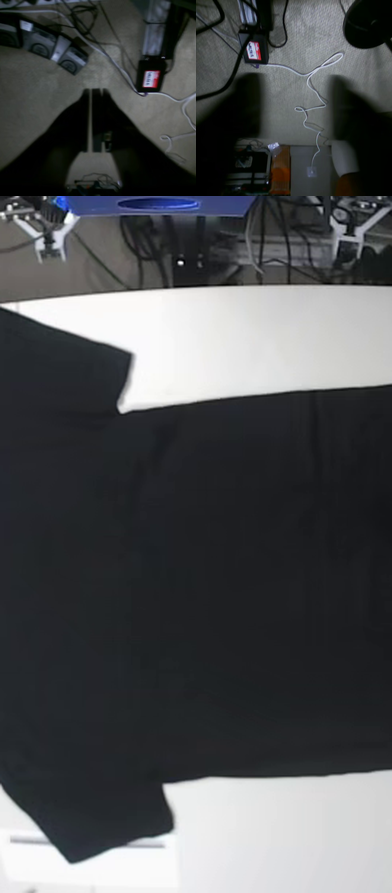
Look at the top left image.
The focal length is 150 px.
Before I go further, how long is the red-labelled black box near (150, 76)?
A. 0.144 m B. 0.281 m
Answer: A
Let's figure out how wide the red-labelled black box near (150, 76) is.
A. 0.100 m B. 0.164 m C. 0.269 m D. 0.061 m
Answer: A
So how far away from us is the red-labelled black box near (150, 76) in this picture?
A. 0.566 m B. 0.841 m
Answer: A
